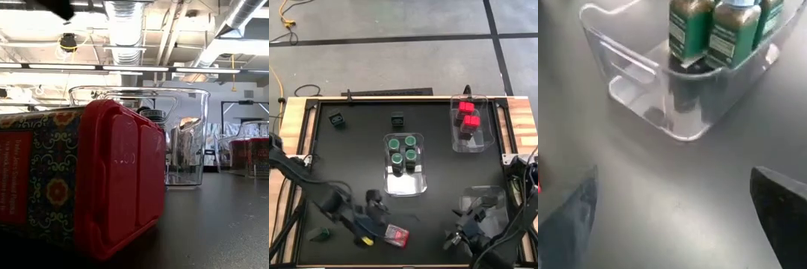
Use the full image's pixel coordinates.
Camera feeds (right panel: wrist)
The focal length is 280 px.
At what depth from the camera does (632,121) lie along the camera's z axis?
0.34 meters

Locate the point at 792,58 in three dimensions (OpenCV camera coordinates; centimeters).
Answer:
(17.2, -11.0, 42.1)

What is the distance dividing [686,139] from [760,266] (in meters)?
0.14

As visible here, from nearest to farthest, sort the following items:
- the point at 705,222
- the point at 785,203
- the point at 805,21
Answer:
the point at 785,203 → the point at 705,222 → the point at 805,21

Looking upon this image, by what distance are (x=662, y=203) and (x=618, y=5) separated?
39.3cm

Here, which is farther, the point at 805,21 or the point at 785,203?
the point at 805,21

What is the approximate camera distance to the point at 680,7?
335 millimetres

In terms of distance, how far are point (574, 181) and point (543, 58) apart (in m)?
0.39

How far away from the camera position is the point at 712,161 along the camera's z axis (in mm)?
311

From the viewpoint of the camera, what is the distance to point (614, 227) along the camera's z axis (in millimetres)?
264

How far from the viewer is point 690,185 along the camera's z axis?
11.52 inches

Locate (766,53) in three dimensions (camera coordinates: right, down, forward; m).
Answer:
(0.124, -0.108, 0.383)

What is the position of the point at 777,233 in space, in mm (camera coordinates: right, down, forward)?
(33, 31, 91)

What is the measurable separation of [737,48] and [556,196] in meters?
0.31

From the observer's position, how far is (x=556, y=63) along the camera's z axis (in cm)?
40.6

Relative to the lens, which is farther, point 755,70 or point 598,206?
point 755,70

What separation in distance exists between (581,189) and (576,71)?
1.138ft

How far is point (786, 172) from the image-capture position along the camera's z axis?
0.31 metres

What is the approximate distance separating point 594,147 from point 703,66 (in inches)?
7.40

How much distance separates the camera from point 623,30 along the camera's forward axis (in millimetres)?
355

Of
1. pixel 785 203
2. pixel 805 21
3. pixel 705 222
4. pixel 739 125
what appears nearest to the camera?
pixel 785 203

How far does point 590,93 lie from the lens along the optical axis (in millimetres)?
371

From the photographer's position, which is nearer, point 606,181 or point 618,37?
point 606,181
